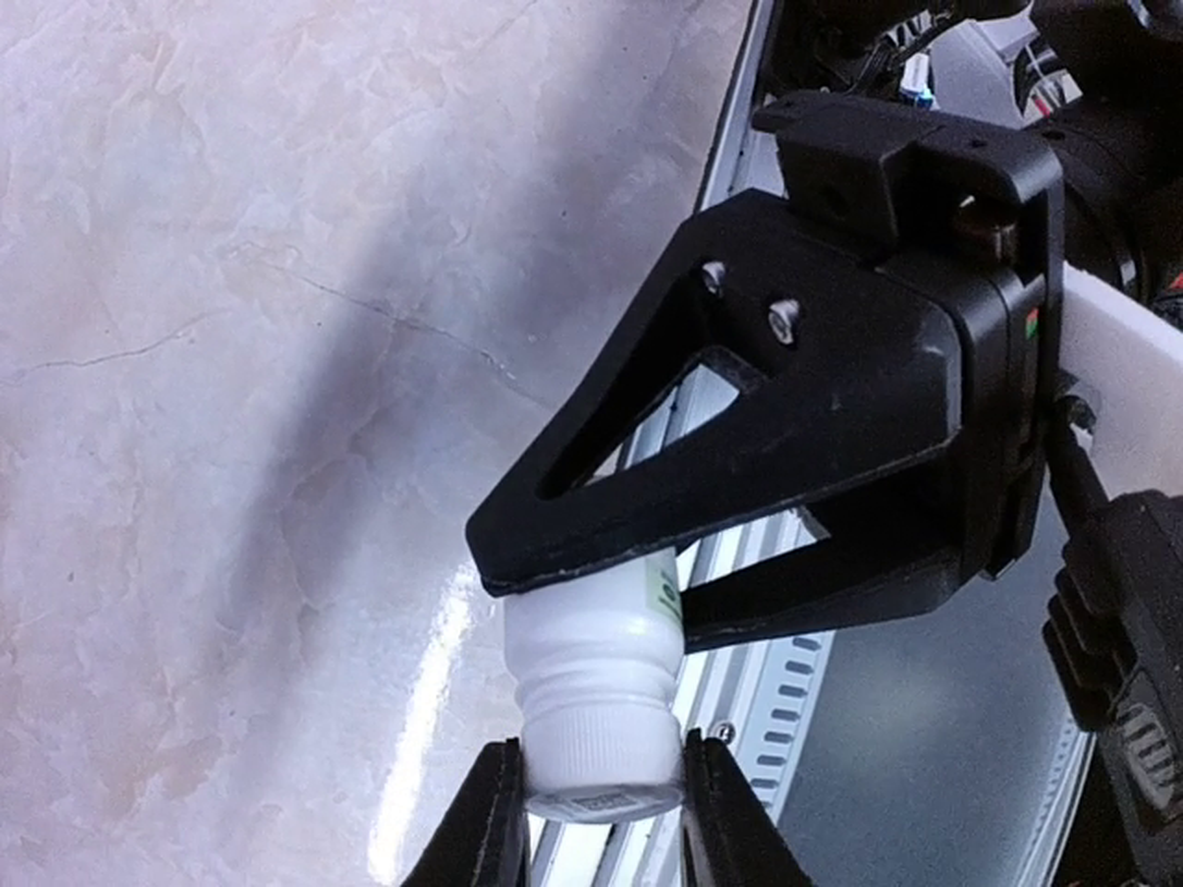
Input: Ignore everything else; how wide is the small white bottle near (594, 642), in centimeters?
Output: 2.4 centimeters
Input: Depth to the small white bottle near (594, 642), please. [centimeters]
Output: 9.4 centimeters
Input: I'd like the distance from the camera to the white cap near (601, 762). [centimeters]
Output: 8.0 centimeters
